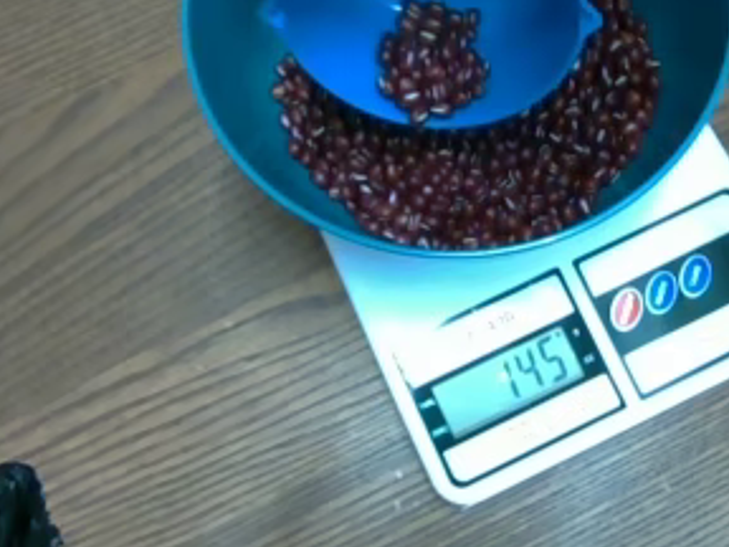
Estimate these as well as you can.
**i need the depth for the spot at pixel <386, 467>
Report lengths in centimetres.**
It's roughly 31 cm from the lens.

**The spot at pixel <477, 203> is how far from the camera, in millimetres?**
Somewhere near 275 mm.

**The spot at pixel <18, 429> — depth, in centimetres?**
Roughly 33 cm from the viewpoint.

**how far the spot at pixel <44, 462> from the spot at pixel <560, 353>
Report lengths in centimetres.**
Around 20 cm, point to point.

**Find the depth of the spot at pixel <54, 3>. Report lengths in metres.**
I'd say 0.38 m.

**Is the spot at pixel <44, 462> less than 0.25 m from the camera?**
No

